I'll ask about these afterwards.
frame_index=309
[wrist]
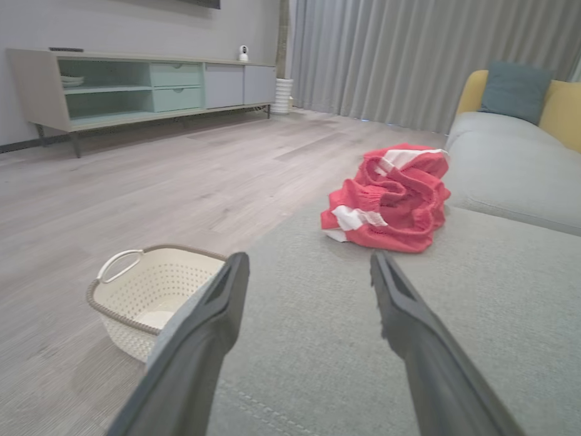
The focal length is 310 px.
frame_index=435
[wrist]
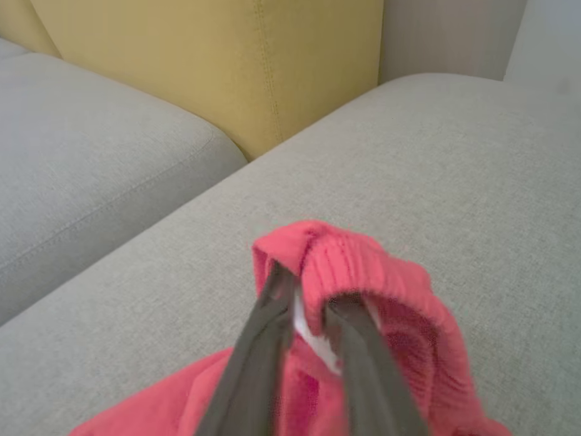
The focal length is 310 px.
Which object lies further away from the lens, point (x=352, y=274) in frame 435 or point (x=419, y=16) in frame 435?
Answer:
point (x=419, y=16) in frame 435
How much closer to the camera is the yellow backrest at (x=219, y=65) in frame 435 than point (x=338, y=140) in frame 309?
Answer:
2.2 meters
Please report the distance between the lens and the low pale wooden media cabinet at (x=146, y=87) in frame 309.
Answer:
roughly 1.9 meters
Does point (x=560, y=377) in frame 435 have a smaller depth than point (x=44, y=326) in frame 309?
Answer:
yep
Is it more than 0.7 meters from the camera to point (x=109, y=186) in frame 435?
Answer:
nope
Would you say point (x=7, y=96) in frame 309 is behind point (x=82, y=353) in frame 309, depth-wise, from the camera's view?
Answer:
yep
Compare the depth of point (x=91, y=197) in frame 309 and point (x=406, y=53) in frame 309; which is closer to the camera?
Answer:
point (x=91, y=197) in frame 309
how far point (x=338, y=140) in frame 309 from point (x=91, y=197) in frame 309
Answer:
roughly 1.9 meters
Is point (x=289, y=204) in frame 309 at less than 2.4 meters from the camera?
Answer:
yep
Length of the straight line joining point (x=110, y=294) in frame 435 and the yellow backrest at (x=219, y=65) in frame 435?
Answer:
roughly 0.4 meters
